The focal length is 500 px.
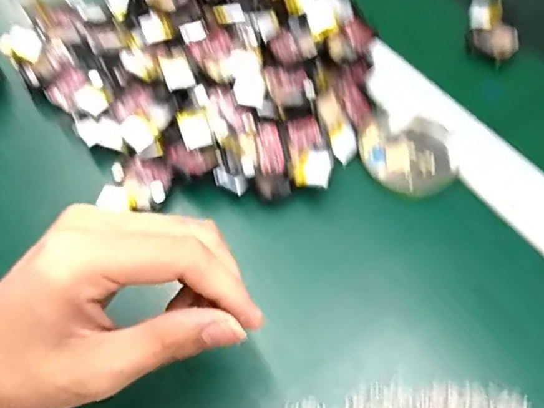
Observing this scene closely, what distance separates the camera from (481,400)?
254 mm

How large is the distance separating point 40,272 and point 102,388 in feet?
0.162

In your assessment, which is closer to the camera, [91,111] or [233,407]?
[233,407]

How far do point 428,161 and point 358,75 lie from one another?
0.281ft

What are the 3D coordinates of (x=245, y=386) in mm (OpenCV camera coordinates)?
(-17, 115, 313)

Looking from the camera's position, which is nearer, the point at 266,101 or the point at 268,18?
the point at 266,101

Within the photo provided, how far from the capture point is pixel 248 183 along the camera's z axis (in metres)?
0.311

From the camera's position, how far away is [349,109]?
348 millimetres

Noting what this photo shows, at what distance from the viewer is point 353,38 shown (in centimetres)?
38.0

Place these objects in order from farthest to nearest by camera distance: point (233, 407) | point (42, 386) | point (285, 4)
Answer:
point (285, 4), point (233, 407), point (42, 386)

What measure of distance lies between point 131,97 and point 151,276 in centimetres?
20.0

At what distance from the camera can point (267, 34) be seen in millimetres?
373

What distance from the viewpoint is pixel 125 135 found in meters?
0.326

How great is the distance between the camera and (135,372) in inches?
7.34

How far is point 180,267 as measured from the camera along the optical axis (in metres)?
0.183

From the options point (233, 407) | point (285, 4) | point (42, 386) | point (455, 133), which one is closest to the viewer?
point (42, 386)

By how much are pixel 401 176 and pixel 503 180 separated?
67 millimetres

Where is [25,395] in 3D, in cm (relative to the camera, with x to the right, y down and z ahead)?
(-9.3, 7.2, 18.7)

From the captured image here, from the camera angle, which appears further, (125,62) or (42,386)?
(125,62)

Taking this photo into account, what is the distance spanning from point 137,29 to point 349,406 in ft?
0.975

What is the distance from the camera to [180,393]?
0.308 m

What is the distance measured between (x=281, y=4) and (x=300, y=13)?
2.4 centimetres

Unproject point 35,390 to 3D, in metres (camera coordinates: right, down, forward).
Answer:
(-0.088, 0.070, 0.185)
